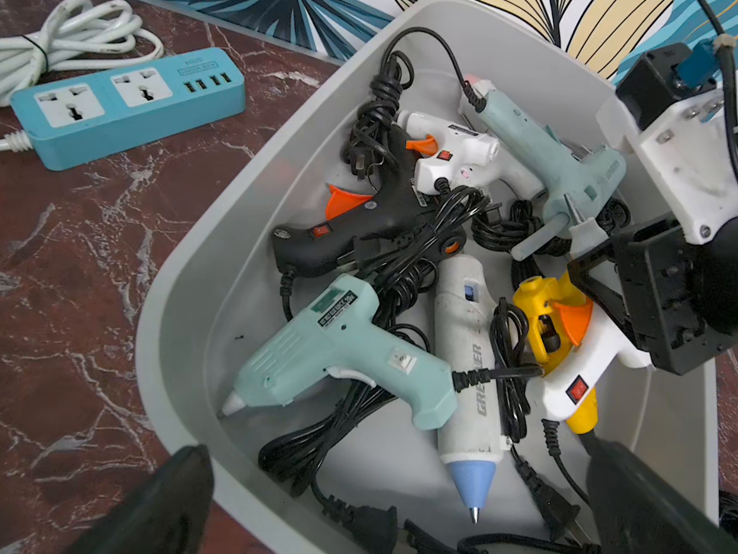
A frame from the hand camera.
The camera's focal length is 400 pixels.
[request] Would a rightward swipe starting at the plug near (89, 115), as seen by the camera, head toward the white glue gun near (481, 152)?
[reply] Yes
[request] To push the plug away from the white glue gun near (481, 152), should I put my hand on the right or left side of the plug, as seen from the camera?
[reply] Right
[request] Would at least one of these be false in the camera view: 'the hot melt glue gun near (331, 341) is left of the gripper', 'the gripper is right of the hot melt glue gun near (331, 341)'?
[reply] No
